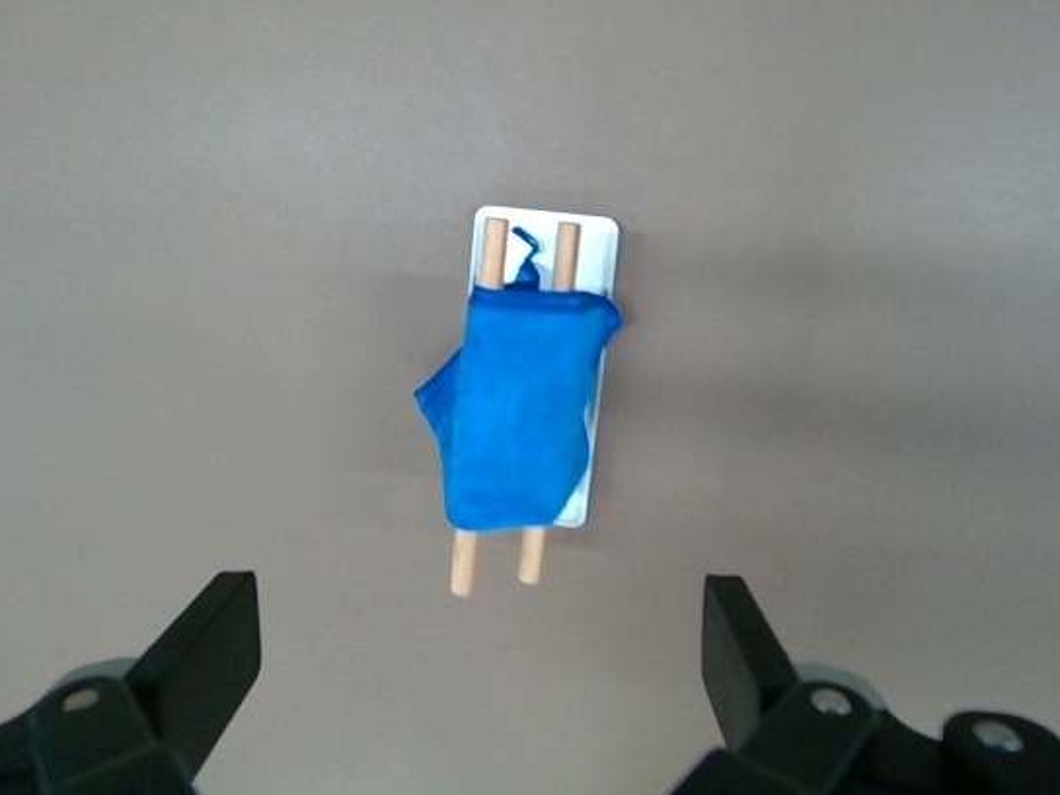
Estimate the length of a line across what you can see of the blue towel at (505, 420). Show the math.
Actual size ≈ 16.4 cm
Edges: (452, 523), (573, 292)
Size in pixels = √((573 − 452)² + (523 − 292)²) = 261 px
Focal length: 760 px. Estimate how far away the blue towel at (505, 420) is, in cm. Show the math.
Distance from the camera = focal length × actual size / size in pixels = 760 × 16.4 / 261 = 47.8 cm
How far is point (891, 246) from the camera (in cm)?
53.9
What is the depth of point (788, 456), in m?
0.572
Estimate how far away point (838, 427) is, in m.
0.564
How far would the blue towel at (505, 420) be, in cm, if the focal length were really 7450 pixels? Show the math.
Distance from the camera = focal length × actual size / size in pixels = 7450 × 16.4 / 261 = 468.1 cm
